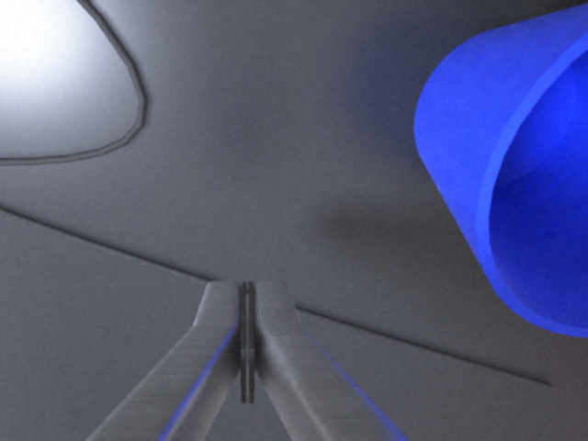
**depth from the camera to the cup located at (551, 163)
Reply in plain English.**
It's 18.4 cm away.

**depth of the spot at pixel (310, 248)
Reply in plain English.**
It's 19.6 cm away.

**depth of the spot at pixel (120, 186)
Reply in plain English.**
It's 17.3 cm away.

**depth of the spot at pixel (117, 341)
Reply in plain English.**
It's 20.5 cm away.

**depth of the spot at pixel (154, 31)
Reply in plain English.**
It's 15.1 cm away.

